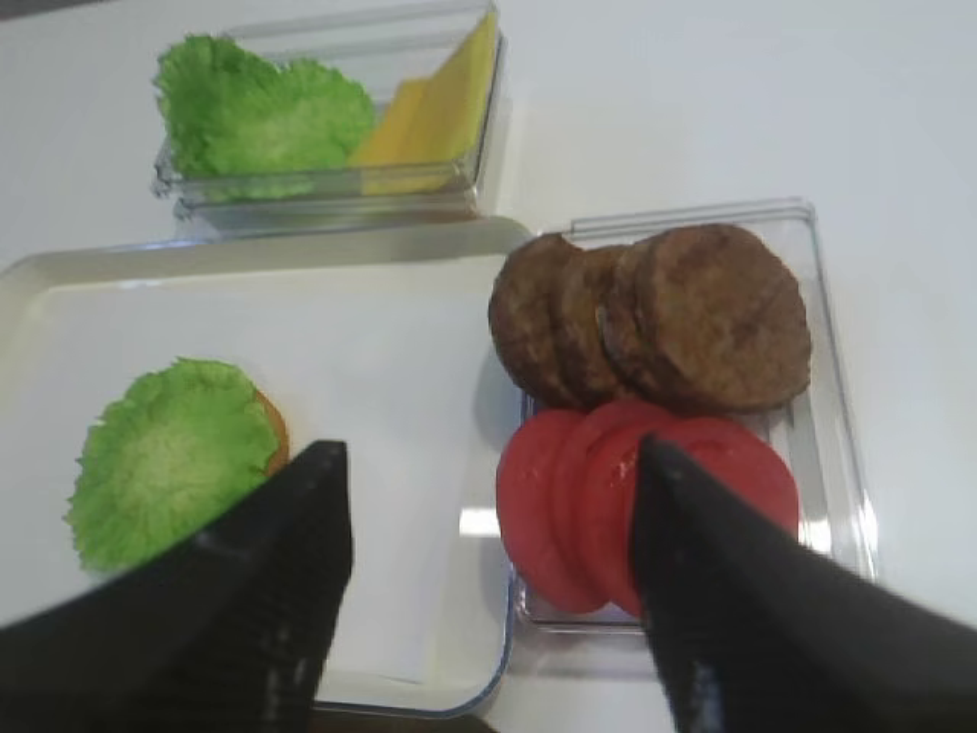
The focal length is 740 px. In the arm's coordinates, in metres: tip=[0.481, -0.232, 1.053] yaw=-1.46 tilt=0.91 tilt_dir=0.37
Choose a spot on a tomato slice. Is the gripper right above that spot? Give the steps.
Tomato slice: at (524, 480)
Where the gripper would land: (656, 647)
Offset right in the image ≈ -0.041 m
Offset up in the image ≈ 0.059 m
Image right, in the arm's axes = (cos(yaw), sin(yaw)) = (cos(-1.46), sin(-1.46)) = (0.111, -0.994)
Image up, in the arm's axes = (-sin(yaw), cos(yaw)) = (0.994, 0.111)
Move = offset right × image right + offset up × image up = -0.041 × (0.111, -0.994) + 0.059 × (0.994, 0.111) = (0.054, 0.047) m
Goal = tip + move = (0.481, -0.232) + (0.054, 0.047) = (0.535, -0.185) m
Length of the move = √(0.054² + 0.047²) = 0.072 m
Lined up (within 0.02 m)? 0.072 ≥ 0.02, so no
